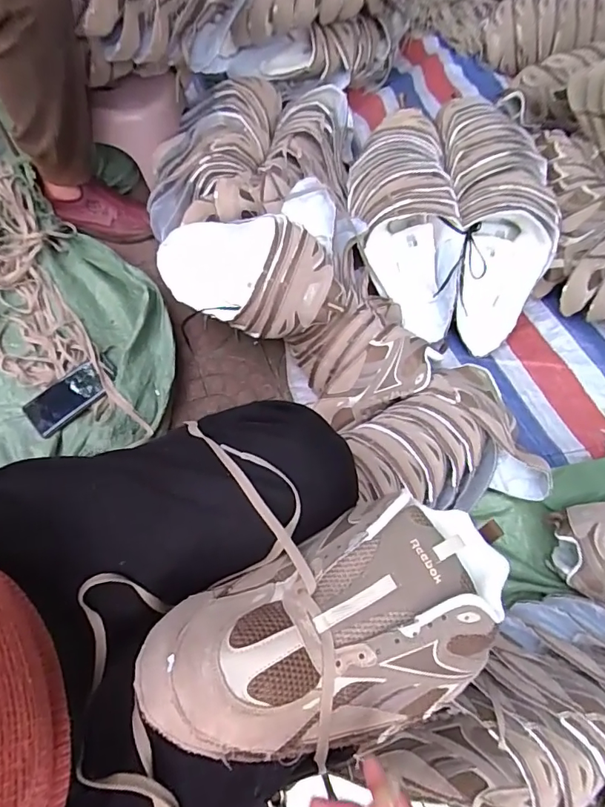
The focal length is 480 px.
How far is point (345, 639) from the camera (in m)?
0.300
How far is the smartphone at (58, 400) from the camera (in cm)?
82.3
